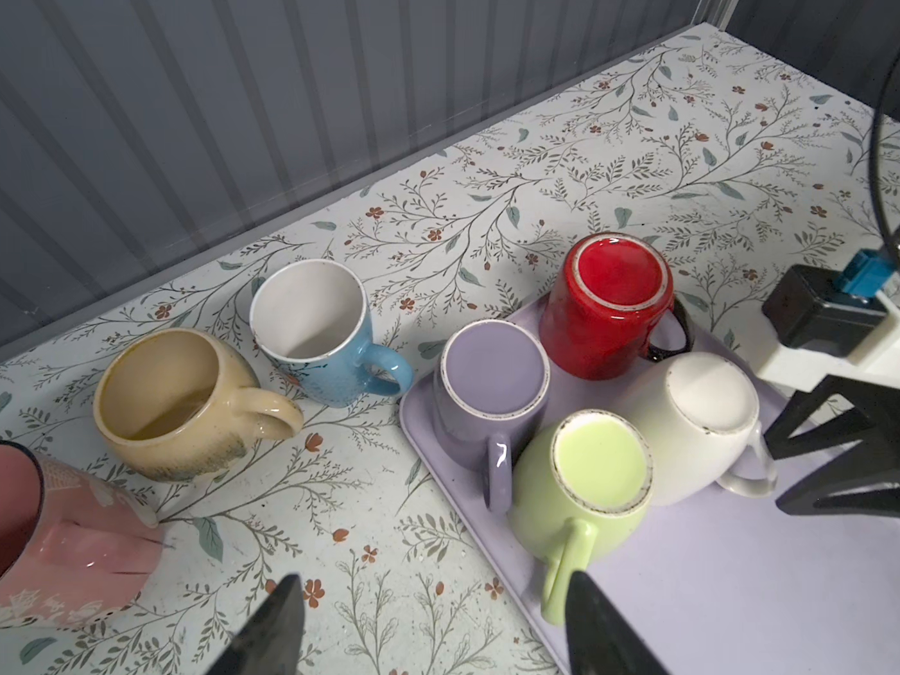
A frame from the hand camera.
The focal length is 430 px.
Input: Were the photo reflected across its horizontal midline, where would the tan mug seen at (181, 404) end up, right or left?
[a] right [b] left
Output: [b]
Input: If this image were projected onto a see-through screen, is the tan mug seen at (181, 404) on the left or right for viewers on the projector's side?
[a] left [b] right
Output: [a]
Input: Which side edge of the frame is the purple tray seen at (814, 624) farthest from: left or right?
[a] left [b] right
Output: [a]
Input: If the camera pans left, does the purple tray seen at (814, 624) leave the frame earlier or later than whatever is at the centre right now?
[a] earlier [b] later
Output: [a]
Input: To place a caption next to the white mug seen at (691, 402) inside the gap between the white mug seen at (691, 402) and the gripper, should it sit to the left or right of the white mug seen at (691, 402)?
[a] right [b] left
Output: [b]
Input: If the white mug seen at (691, 402) were knocked directly away from the pink mug seen at (6, 538), would it slide toward the right or left edge of the picture?
[a] right [b] left
Output: [a]
